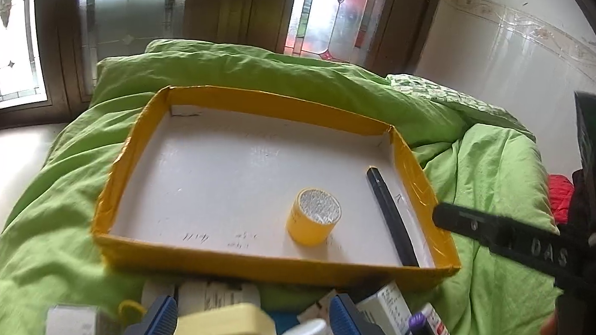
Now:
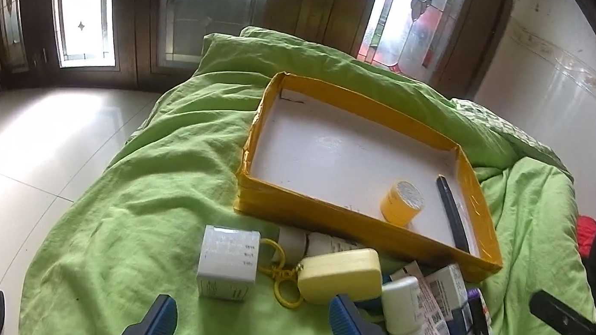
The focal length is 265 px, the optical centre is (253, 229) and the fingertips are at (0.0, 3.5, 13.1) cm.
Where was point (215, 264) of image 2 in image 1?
out of view
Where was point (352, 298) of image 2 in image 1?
out of view
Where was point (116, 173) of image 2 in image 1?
[6, 240]
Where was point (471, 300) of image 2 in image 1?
[414, 329]
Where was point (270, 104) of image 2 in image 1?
[150, 128]
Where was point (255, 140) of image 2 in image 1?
[122, 180]
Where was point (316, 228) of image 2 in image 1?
[195, 275]
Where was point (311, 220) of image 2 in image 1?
[184, 268]
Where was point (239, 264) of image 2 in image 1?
out of view
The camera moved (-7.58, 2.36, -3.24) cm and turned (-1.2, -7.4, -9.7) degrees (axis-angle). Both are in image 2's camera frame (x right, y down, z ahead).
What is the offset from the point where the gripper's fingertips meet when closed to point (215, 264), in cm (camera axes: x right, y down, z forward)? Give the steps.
In image 1: out of view, so can't triangulate
Estimated depth ≈ 14.7 cm
Right of the camera = (x - centre x) × depth / focal length = (215 - 253) × 14.7 / 265 = -2.1 cm
Down from the camera = (y - centre y) × depth / focal length = (264 - 229) × 14.7 / 265 = 1.9 cm
Offset = (right, down, depth) - fingertips = (-2.1, 1.9, 14.7) - (0.0, 3.5, 13.1) = (-2.1, -1.6, 1.6) cm
Between the fingers? no
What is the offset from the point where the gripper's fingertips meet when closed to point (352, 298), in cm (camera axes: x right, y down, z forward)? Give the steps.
In image 1: out of view, so can't triangulate
Estimated depth ≈ 18.6 cm
Right of the camera ≈ 7.6 cm
Down from the camera ≈ 5.2 cm
Offset = (right, down, depth) - fingertips = (7.6, 5.2, 18.6) - (0.0, 3.5, 13.1) = (7.6, 1.7, 5.5) cm
Between the fingers? no
